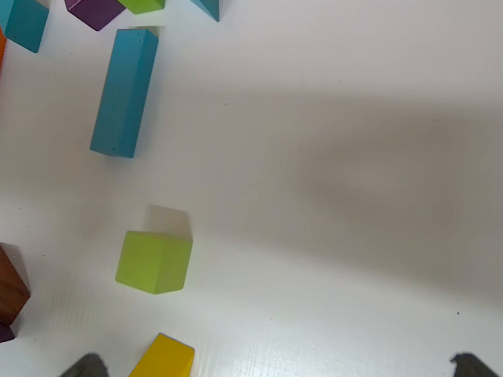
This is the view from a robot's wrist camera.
Width-wise, the green cube near column 156, row 254 comes in at 4.0 centimetres.
